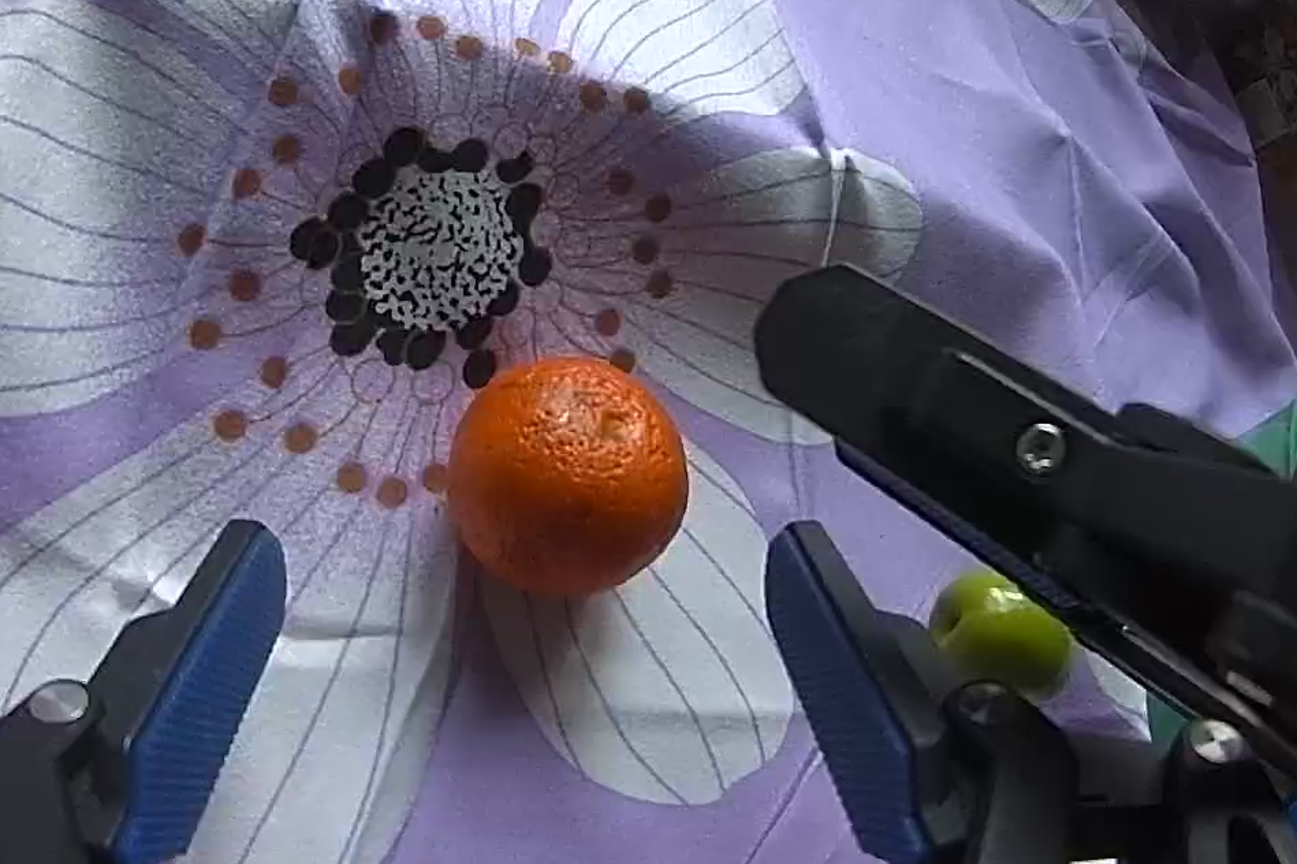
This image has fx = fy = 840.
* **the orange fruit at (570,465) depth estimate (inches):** 5.2
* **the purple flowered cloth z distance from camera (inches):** 5.2
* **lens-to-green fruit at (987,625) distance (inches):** 6.4
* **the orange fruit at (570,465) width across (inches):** 1.6
